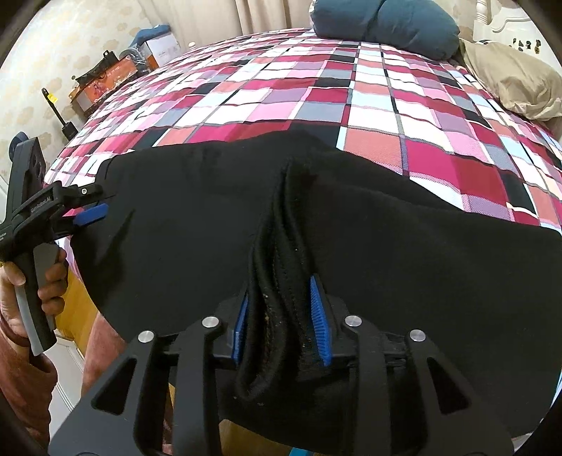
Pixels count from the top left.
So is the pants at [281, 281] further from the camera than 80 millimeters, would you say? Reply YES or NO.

YES

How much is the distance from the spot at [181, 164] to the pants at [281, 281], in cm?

15.7 centimeters

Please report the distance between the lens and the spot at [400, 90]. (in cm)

27.9 centimeters

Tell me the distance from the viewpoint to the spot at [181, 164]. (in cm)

19.5 centimeters

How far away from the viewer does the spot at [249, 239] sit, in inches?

5.7 inches

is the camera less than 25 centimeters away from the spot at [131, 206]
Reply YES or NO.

YES

